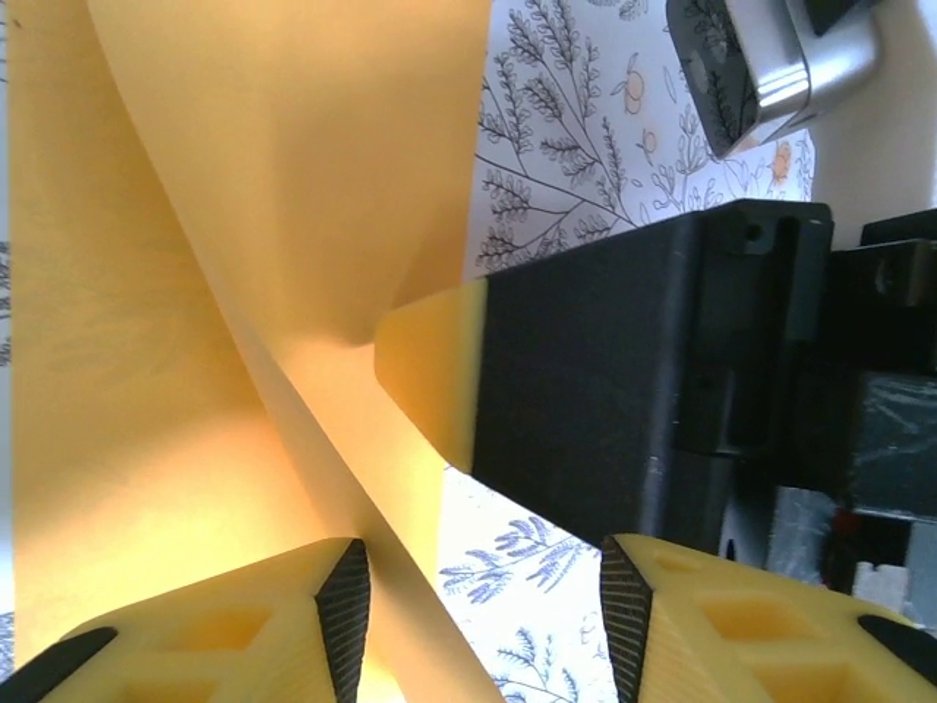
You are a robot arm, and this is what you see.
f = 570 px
Relative to the jaws and in their own frame, the sheet seen at x=262, y=191 is 4.5 centimetres left, 5.1 centimetres up and 4.9 centimetres forward.
